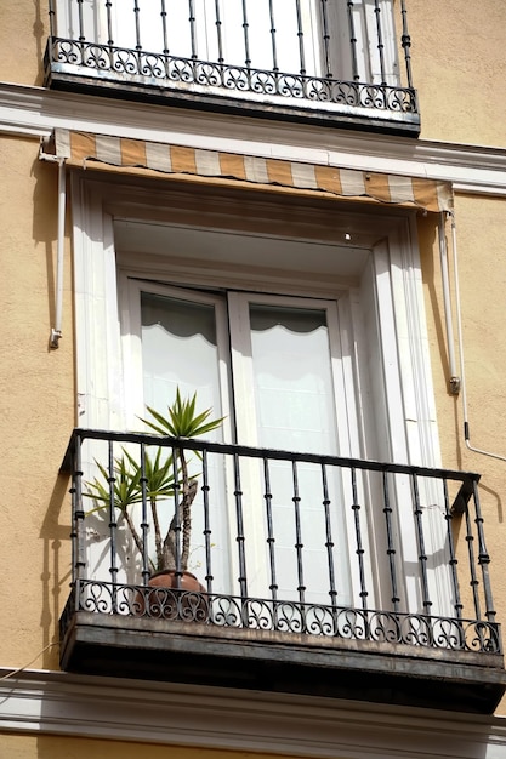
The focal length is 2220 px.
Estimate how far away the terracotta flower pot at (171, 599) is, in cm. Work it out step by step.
Endpoints: (136, 593), (208, 601)
Actual span ≈ 34.0 cm
Apparent span = √((208 − 136)² + (601 − 593)²) = 72 px
Distance = focal length × actual span / apparent span = 2220 × 34.0 / 72 = 1048.3 cm
